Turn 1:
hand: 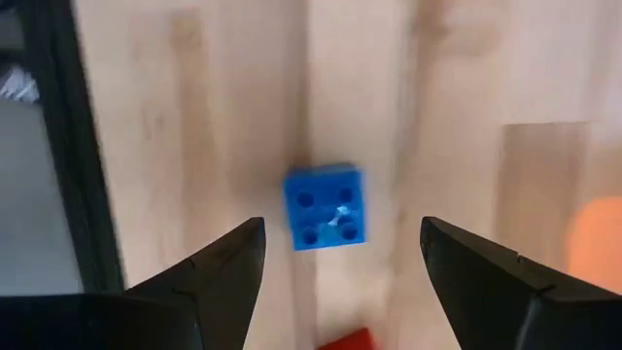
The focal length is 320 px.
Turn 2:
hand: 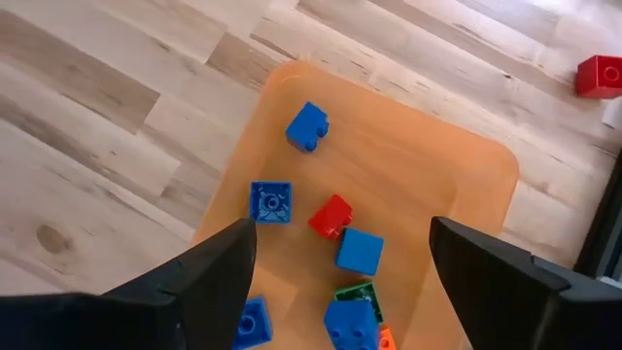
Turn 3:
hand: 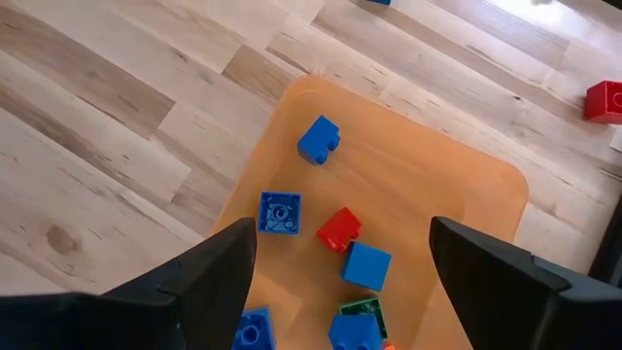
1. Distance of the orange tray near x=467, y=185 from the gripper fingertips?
0.218 meters
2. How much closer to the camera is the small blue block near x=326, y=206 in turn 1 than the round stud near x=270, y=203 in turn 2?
0.112 meters
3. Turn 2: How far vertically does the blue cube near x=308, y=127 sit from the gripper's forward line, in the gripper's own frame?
0.003 meters up
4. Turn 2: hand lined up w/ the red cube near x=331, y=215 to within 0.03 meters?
no
